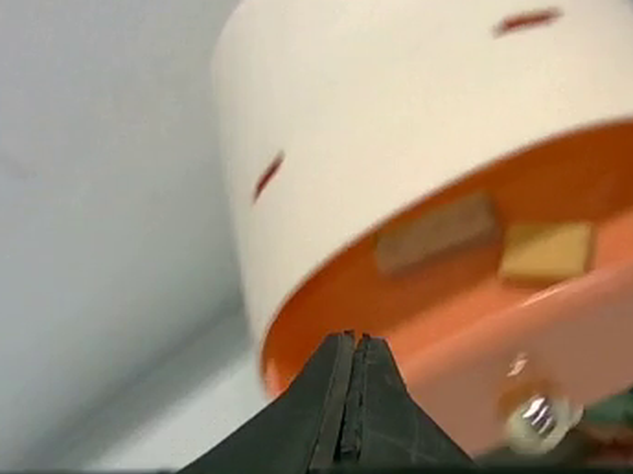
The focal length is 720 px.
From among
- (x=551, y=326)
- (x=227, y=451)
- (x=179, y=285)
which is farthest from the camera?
(x=179, y=285)

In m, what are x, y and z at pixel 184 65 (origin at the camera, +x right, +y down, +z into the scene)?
(-0.081, -0.106, 0.460)

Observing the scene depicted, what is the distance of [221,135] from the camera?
0.341 metres

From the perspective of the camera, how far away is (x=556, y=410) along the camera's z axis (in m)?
0.223

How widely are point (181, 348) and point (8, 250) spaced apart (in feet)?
0.556

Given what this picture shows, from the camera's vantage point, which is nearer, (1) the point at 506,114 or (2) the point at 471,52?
(1) the point at 506,114

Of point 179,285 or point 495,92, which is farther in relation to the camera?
point 179,285

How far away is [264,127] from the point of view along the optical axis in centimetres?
29.9

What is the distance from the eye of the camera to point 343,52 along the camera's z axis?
11.29 inches

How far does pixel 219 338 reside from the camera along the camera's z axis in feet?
1.974

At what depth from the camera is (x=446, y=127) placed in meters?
0.242

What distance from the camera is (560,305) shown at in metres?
0.195

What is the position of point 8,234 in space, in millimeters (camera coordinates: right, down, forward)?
(-205, -1, 503)

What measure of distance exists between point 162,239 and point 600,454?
343mm

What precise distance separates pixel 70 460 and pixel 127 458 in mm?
70

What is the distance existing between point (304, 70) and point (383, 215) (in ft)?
0.289

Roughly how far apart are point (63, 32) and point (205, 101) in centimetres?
9.6

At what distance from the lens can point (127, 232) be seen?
21.07 inches

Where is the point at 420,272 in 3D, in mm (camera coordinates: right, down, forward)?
(42, 15, 289)

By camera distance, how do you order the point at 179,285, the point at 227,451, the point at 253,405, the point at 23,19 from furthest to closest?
the point at 179,285
the point at 253,405
the point at 23,19
the point at 227,451

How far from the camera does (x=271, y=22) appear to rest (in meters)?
0.325

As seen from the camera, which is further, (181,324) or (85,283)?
(181,324)

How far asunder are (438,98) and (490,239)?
63mm
